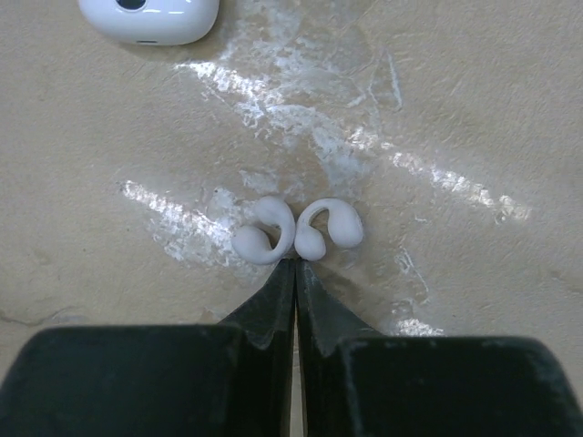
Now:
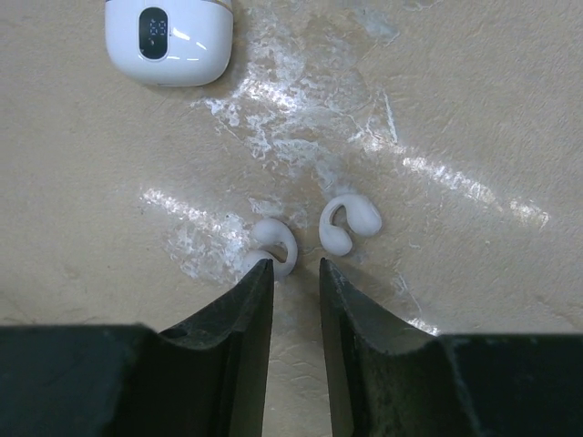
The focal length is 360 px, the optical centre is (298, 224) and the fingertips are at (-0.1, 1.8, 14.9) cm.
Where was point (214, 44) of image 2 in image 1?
out of view
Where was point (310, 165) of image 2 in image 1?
[306, 133]
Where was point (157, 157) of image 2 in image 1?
[137, 127]
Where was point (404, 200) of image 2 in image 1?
[409, 170]
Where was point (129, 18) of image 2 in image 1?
out of view
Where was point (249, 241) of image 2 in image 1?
[240, 218]
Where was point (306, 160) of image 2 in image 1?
[302, 128]
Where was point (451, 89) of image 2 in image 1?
[460, 48]
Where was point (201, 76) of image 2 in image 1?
[186, 33]
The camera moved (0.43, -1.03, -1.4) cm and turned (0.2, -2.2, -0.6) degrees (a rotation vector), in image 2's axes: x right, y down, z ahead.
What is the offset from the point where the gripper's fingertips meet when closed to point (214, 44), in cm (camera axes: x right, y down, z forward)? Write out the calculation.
Match in image 1: out of view, so can't triangulate
Depth ≈ 14.1 cm
Right of the camera = (x − centre x) × depth / focal length = (214 − 298) × 14.1 / 360 = -3.3 cm
Down from the camera = (y − centre y) × depth / focal length = (44 − 224) × 14.1 / 360 = -7.0 cm
Offset = (right, down, depth) − fingertips = (-3.3, -7.0, 14.1) − (-0.1, 1.8, 14.9) = (-3.2, -8.8, -0.8) cm
Would the fingertips close on that exact spot? no
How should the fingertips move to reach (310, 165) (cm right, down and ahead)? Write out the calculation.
Match in image 1: (306, 133)
Lens distortion: small
With the camera's turn undone = (306, 133) rotated by (-0.2, 2.2, 0.6) degrees = (321, 134)
Parallax in y = 134 − 165 = -31 px
Pixels from centre = 134 − 224 = -90 px
Depth = (focal length × move down − pixels from centre × move ahead) / parallax = (360 × (-1.03) − (-90) × (-1.4)) / (-31) = (-370.8 − 126) / (-31) = -496.8 / (-31) = 16.0 cm
Right of the camera = (x − centre x) × depth / focal length = (310 − 298) × 16.0 / 360 = 0.5 cm
Down from the camera = (y − centre y) × depth / focal length = (165 − 224) × 16.0 / 360 = -2.6 cm
Offset = (right, down, depth) − fingertips = (0.5, -2.6, 16.0) − (-0.1, 1.8, 14.9) = (0.6, -4.4, 1.1) cm
Would the fingertips close on that exact spot? no
